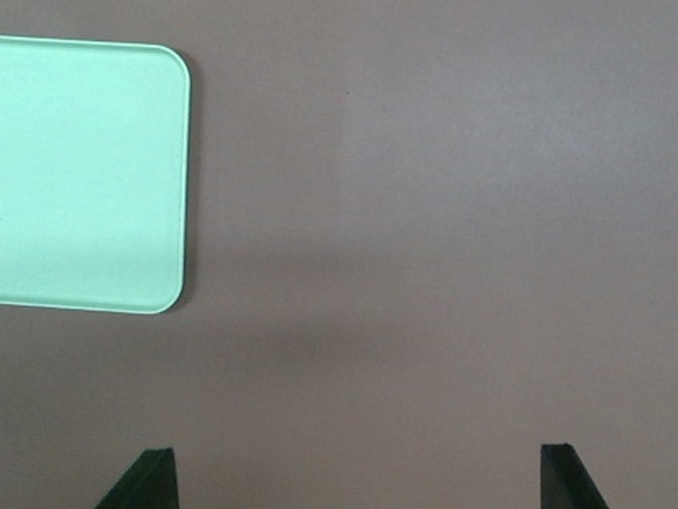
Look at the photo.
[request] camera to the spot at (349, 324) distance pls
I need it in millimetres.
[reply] 629
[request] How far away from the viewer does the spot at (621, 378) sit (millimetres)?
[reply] 602
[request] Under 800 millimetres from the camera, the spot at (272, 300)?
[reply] Yes
